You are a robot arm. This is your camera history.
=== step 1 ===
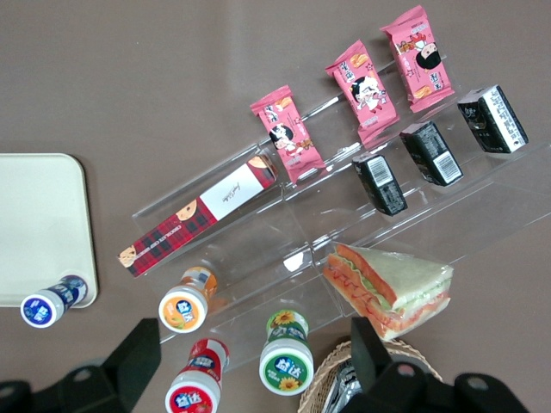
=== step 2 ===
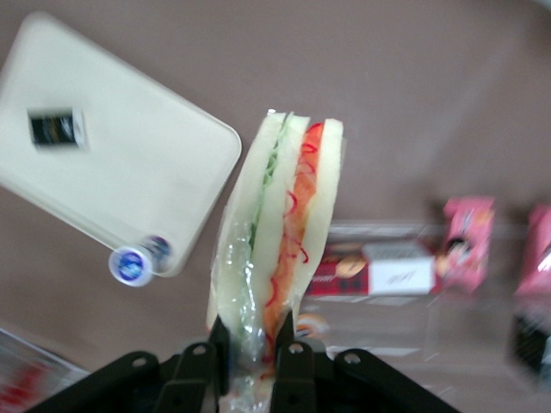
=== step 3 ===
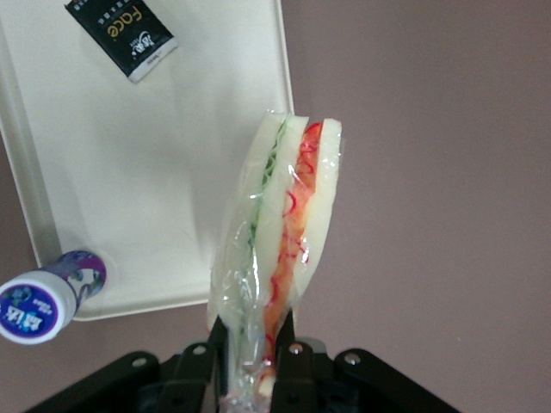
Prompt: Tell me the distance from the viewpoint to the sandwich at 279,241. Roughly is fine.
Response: 0.15 m.

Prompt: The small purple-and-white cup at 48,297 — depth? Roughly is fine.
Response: 0.25 m.

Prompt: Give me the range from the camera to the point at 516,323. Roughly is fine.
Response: 0.39 m.

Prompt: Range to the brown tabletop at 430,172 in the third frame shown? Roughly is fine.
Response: 0.35 m.

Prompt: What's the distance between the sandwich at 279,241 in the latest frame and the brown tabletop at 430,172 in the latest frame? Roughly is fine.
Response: 0.26 m.

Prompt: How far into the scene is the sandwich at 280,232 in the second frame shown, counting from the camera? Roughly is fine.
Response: 0.16 m.

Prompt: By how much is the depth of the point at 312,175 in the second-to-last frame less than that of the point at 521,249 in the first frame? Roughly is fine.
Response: 0.35 m.

